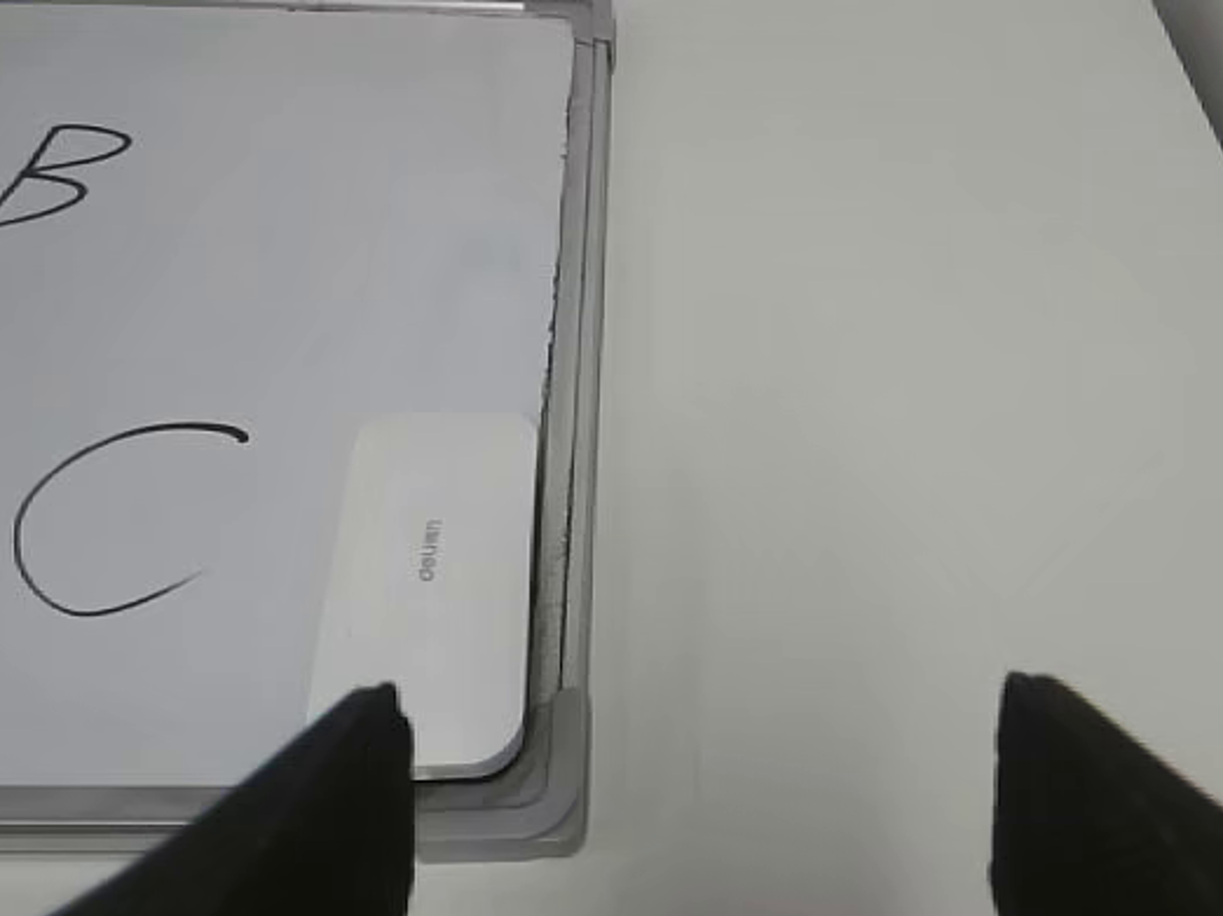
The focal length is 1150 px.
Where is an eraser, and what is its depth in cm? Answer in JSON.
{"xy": [429, 586], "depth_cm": 34.7}
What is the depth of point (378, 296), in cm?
46.9
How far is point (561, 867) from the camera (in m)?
0.34
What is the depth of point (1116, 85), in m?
0.60
